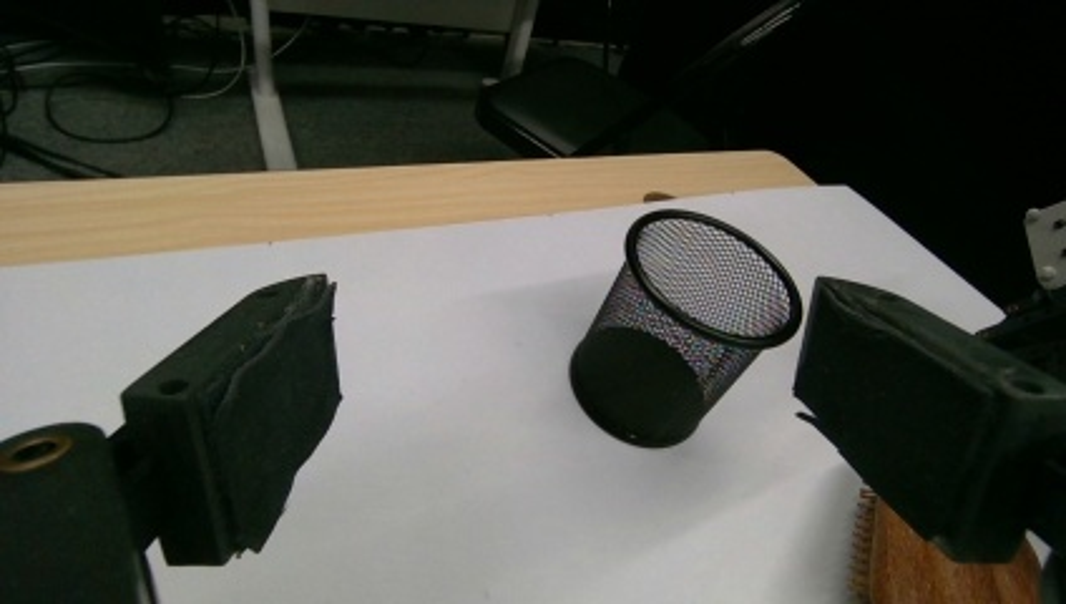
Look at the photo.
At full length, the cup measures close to 13 cm.
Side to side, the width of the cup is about 8 cm.
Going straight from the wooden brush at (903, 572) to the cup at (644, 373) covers 14 cm.
